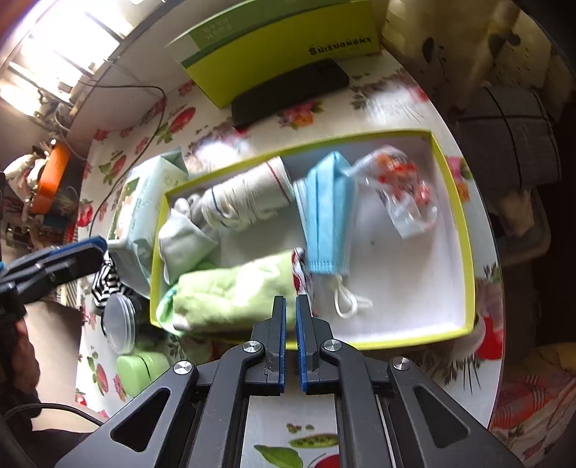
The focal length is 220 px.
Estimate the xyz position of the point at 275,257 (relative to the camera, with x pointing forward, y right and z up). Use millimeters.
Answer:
(158, -9, -10)

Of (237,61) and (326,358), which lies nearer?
(326,358)

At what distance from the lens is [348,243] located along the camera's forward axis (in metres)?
0.144

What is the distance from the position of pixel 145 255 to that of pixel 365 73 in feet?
1.142

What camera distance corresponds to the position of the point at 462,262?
115 mm

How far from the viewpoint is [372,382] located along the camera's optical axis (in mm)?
63

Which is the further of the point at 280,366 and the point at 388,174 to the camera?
the point at 388,174

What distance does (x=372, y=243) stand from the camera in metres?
0.162

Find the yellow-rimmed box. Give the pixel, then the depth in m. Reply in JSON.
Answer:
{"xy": [403, 280], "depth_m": 0.146}

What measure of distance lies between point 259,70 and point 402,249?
0.297 m

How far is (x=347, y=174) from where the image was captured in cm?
14.3

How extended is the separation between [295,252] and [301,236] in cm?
3.3

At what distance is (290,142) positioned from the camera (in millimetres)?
223

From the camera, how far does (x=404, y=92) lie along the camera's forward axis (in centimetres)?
18.5

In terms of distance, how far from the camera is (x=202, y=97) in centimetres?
33.8

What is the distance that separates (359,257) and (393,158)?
3.08 inches

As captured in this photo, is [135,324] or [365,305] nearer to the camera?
[365,305]

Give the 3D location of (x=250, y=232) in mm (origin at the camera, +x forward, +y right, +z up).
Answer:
(205, -35, 12)

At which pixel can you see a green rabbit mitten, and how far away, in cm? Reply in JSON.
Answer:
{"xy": [234, 288], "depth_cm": 15.9}
